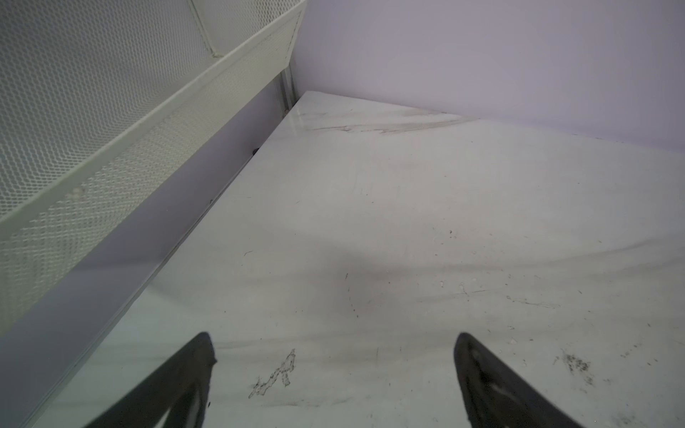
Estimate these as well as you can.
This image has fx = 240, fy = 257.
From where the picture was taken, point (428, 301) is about 237 mm away.
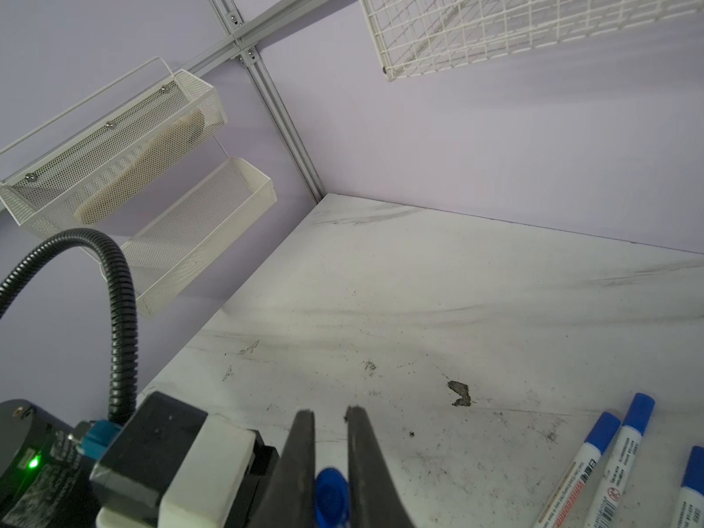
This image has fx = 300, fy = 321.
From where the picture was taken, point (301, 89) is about 613 mm away.
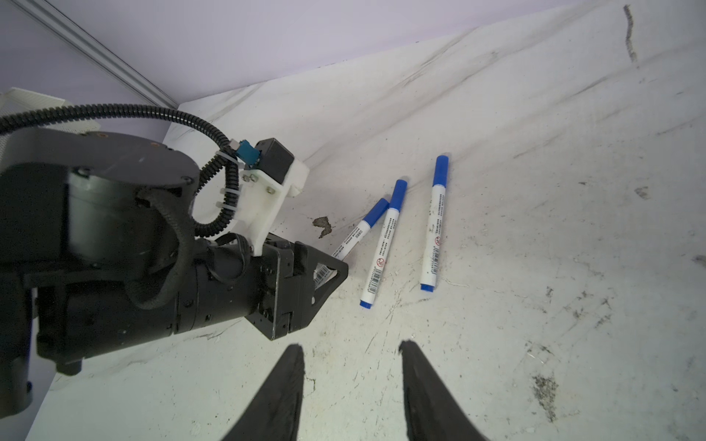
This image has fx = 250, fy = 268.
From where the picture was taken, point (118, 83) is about 571 mm away.
